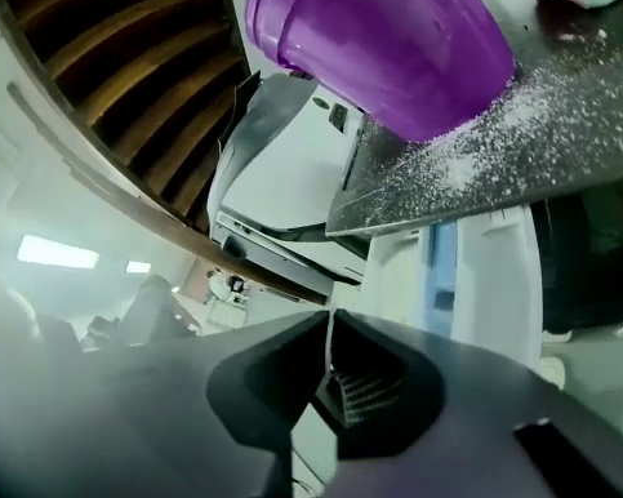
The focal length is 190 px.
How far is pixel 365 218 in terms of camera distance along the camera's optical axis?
6.94 inches

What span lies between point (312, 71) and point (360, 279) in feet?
2.091

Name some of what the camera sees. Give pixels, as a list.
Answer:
- dark countertop (593,109)

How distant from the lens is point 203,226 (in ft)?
4.808

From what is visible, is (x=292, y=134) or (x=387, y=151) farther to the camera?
(x=292, y=134)

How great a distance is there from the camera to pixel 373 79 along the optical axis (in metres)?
0.100

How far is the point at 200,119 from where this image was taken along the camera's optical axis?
1.122 meters

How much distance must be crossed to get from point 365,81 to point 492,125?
0.312ft

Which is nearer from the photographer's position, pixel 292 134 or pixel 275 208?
pixel 292 134

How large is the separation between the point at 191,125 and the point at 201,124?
7.3cm

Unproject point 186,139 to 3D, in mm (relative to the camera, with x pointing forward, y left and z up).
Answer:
(1082, 860, 685)

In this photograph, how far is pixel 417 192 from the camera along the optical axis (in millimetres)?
127

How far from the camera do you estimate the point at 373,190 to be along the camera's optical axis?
0.596 feet

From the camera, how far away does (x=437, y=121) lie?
0.358 feet

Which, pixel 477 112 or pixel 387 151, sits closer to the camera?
pixel 477 112

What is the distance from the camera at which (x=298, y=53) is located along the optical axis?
4.11 inches

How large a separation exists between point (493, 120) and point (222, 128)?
1.818 m

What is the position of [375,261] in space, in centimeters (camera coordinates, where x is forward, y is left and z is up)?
(22.0, -7.4, -1.6)
